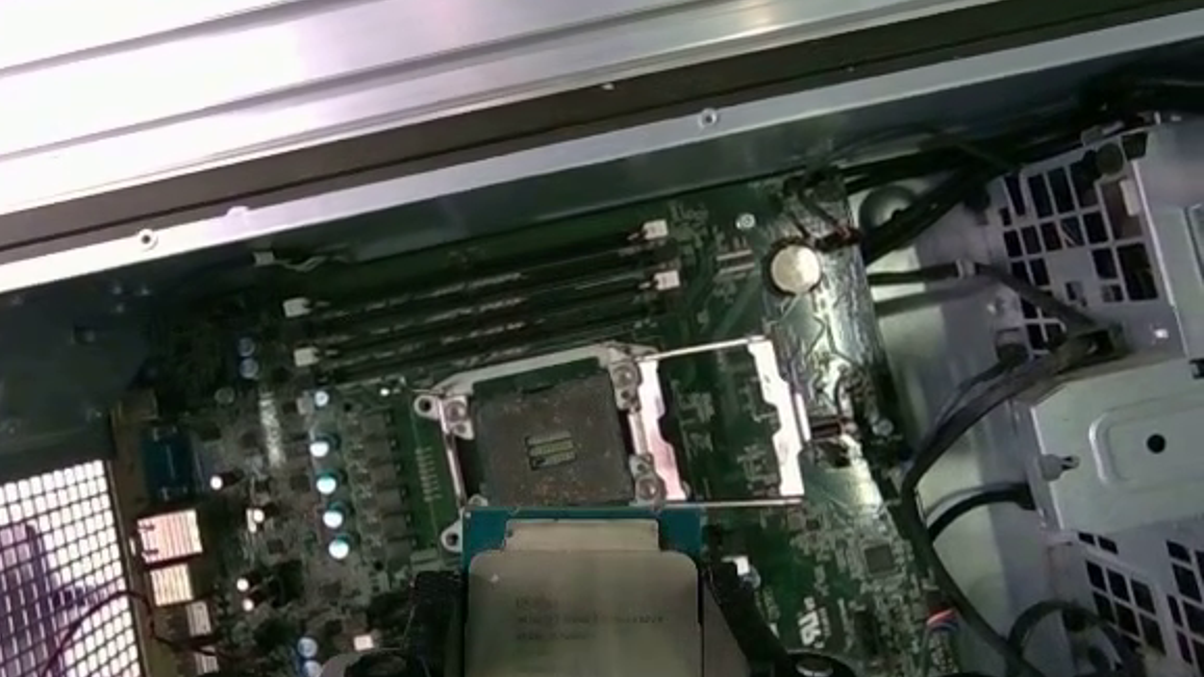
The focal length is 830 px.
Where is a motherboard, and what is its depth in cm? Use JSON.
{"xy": [669, 350], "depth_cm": 34.0}
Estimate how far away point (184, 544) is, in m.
0.31
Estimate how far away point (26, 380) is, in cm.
23.5
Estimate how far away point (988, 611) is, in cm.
34.5
